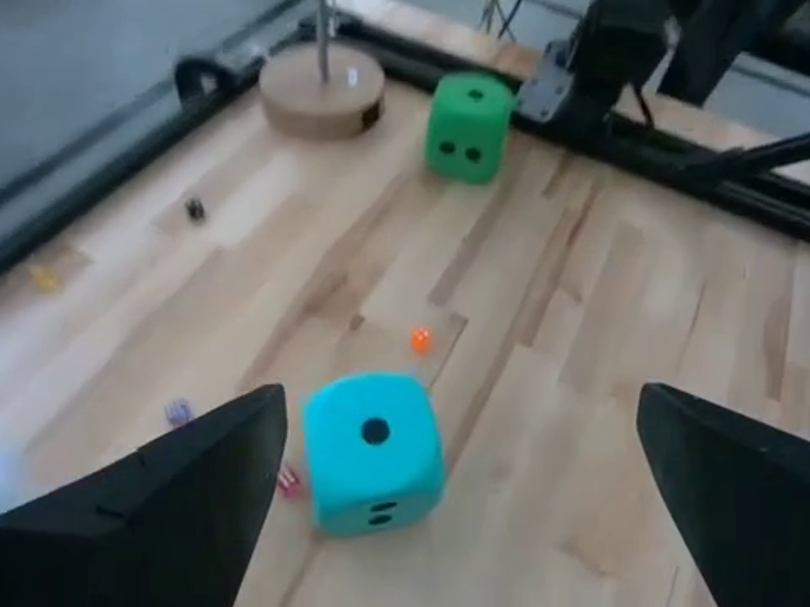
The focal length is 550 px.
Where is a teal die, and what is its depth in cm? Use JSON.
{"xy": [375, 462], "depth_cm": 31.5}
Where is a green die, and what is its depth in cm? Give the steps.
Pixel: (473, 98)
Edges: (457, 178), (478, 74)
Size in the image = √((478 - 457)² + (178 - 74)²) = 106 px
Real size ≈ 10.5 cm
Distance from the camera = focal length · real size / size in the image = 550 · 10.5 / 106 = 54.5 cm
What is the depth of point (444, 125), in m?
0.537
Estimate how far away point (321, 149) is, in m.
0.591
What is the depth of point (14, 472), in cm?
36.7
